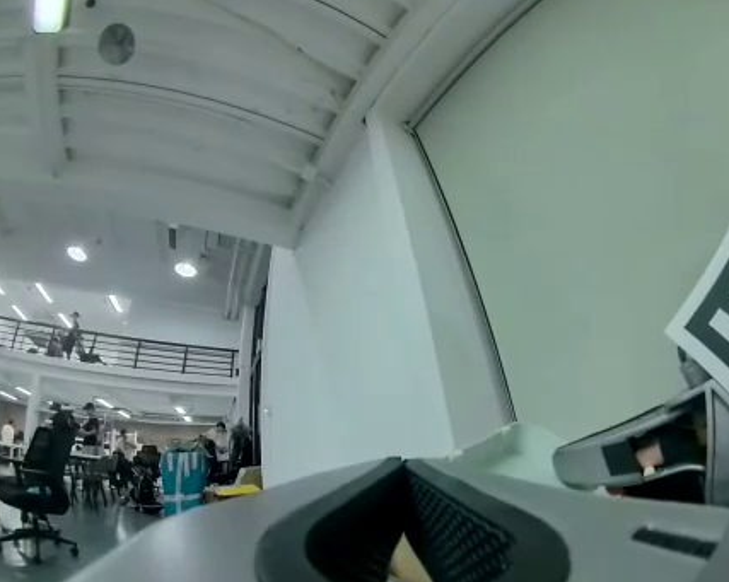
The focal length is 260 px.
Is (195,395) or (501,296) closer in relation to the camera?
(501,296)

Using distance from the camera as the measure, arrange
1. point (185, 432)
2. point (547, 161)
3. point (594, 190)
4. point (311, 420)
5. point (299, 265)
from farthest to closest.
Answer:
point (185, 432) > point (299, 265) > point (311, 420) > point (547, 161) > point (594, 190)

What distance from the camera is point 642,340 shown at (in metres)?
0.326

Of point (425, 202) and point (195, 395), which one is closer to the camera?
point (425, 202)

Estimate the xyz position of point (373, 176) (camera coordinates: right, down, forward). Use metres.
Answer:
(0.031, -0.546, 1.210)

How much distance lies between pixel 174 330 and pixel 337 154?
283.25 inches

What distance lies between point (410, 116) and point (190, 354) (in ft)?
24.799

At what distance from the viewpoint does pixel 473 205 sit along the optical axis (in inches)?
33.11

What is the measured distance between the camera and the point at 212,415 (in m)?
6.170

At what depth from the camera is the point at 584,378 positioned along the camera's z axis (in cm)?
40.4

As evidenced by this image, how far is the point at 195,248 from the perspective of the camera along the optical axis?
592.7 centimetres

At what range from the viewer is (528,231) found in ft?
2.077

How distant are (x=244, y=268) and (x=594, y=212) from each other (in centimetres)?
705.2

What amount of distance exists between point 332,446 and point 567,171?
124.4cm

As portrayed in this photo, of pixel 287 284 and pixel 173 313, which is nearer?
pixel 287 284

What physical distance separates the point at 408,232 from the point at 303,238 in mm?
1556

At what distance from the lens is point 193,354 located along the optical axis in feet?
21.067

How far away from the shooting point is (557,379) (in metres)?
0.455

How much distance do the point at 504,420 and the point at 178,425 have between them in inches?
307.98

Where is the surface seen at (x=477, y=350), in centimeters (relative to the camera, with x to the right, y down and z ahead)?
(29.3, 15.1, 61.4)

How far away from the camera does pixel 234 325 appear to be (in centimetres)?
742.1

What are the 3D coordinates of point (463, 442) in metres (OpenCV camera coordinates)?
(0.194, 0.302, 0.430)

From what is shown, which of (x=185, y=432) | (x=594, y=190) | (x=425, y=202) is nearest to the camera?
(x=594, y=190)
